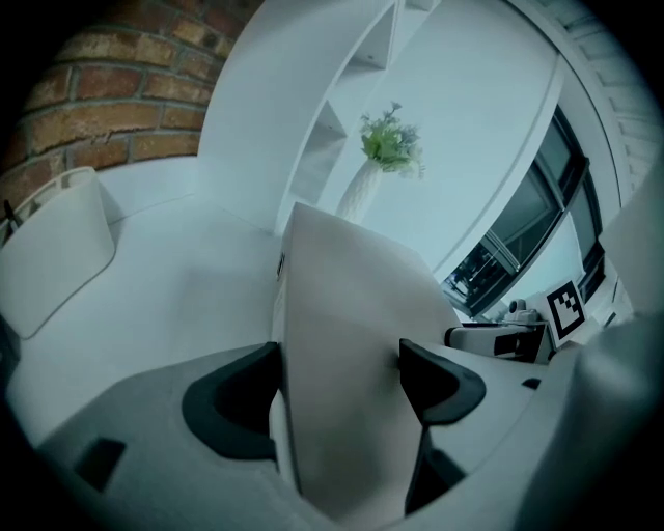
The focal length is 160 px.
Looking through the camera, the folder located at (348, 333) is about 0.090 metres away.
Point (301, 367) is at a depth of 0.068 metres.
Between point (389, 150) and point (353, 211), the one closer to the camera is point (389, 150).
